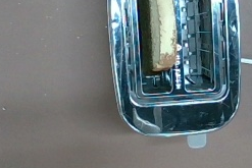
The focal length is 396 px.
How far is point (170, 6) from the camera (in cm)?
42.9
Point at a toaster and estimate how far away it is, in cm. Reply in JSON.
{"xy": [170, 108], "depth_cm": 48.0}
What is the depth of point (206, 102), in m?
0.479
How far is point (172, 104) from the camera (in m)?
0.479
